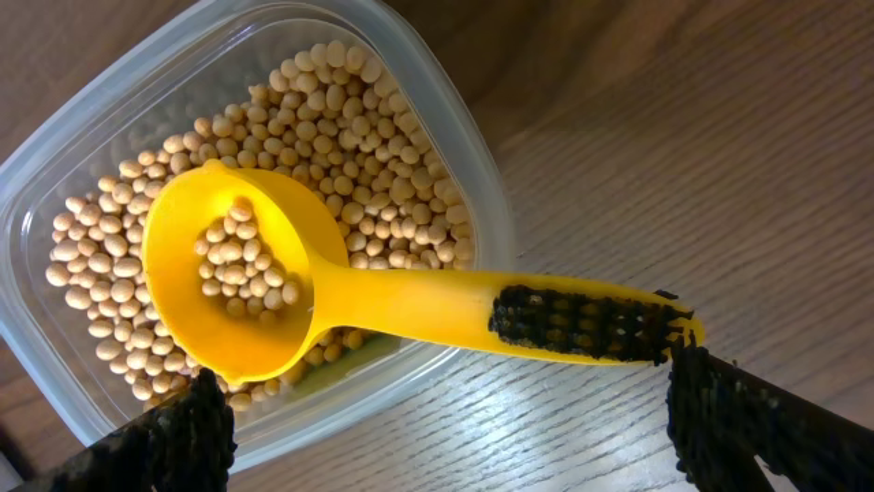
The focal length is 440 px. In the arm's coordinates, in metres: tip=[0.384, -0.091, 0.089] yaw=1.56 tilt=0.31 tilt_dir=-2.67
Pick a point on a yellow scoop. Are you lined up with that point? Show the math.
Yellow scoop: at (234, 279)
Where the gripper would land: (448, 351)
Error right in the picture ≈ -0.079 m
Error up in the picture ≈ 0.012 m
Picture right, in the arm's axes = (cos(yaw), sin(yaw)) = (cos(1.56), sin(1.56)) = (0.011, 1.000)
Picture up, in the arm's axes = (-sin(yaw), cos(yaw)) = (-1.000, 0.011)
Move = error right × picture right + error up × picture up = -0.079 × (0.011, 1.000) + 0.012 × (-1.000, 0.011) = (-0.013, -0.079) m
Goal = tip + move = (0.384, -0.091) + (-0.013, -0.079) = (0.371, -0.170) m
Length of the move = √((-0.013)² + (-0.079)²) = 0.080 m
Lined up (within 0.02 m)? 0.080 ≥ 0.02, so no
